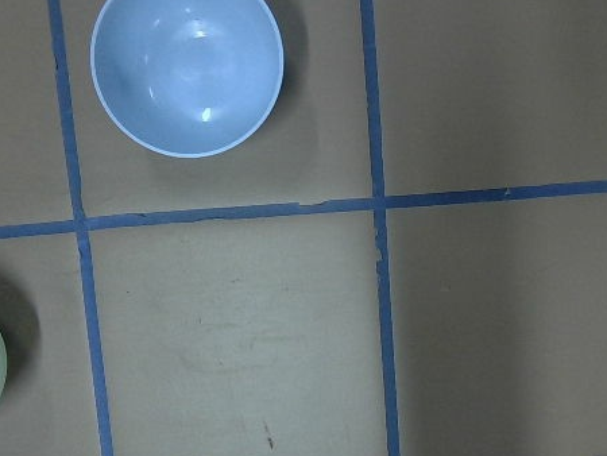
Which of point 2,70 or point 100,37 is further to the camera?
point 2,70

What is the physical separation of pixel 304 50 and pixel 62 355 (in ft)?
1.050

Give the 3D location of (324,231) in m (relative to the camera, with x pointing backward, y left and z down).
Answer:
(-0.504, -0.017, 0.003)

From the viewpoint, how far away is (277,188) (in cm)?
50.4

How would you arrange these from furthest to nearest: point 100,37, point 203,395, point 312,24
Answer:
point 203,395 → point 312,24 → point 100,37

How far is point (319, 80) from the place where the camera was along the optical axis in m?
0.493

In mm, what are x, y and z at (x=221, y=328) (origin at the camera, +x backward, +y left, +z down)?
(-519, 67, 83)

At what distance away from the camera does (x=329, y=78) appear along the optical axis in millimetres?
492

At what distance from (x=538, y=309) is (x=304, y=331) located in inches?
7.58

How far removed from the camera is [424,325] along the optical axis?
50.4 centimetres

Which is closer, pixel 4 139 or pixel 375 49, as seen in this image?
pixel 375 49

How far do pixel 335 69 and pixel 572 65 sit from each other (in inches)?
7.26

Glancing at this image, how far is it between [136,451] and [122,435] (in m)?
0.019

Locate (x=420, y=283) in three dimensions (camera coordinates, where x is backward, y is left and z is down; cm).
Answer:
(-50.1, -9.5, 4.6)

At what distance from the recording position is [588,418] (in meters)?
0.499

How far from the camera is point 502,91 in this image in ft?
1.578

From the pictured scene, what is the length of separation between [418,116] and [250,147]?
136mm

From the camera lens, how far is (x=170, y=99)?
50.0 centimetres

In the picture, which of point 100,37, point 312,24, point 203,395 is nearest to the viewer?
point 100,37

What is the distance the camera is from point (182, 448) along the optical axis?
0.532 m

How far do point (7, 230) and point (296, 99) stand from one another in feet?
0.850

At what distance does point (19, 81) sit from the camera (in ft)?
1.689
